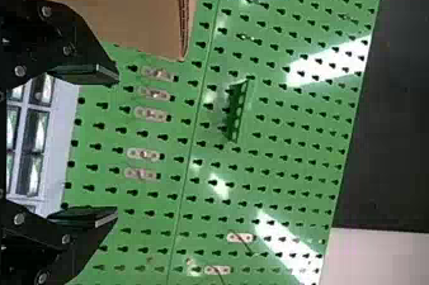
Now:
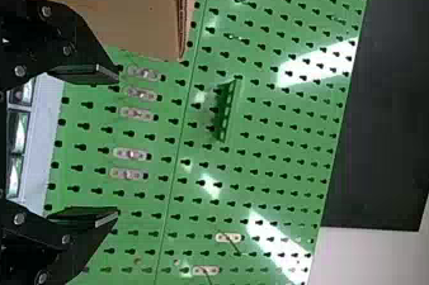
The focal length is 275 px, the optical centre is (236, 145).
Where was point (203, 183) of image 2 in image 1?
[215, 182]
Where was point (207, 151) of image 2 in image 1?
[219, 151]
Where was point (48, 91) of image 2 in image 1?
[67, 92]
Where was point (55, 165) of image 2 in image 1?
[71, 164]
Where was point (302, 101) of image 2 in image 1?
[314, 101]
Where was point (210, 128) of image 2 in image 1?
[222, 128]
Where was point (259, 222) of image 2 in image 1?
[270, 222]
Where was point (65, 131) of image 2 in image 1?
[81, 130]
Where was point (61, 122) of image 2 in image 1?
[77, 122]
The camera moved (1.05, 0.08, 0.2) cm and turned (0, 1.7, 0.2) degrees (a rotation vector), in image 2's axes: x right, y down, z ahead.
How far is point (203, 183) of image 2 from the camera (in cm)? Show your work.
Same point in image 1: (215, 182)
Lens distortion: small
Without the rotation = (215, 182) rotated by (0, -1.7, -0.2) degrees = (207, 182)
Disparity in x = 207 - 203 = 4 px, too small to triangulate
Depth ≈ 74.4 cm
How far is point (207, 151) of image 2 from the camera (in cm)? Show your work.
Same point in image 1: (219, 151)
Lens distortion: small
Without the rotation = (219, 151) rotated by (0, -1.7, -0.2) degrees = (211, 151)
Disparity in x = 211 - 207 = 4 px, too small to triangulate
Depth ≈ 72.0 cm
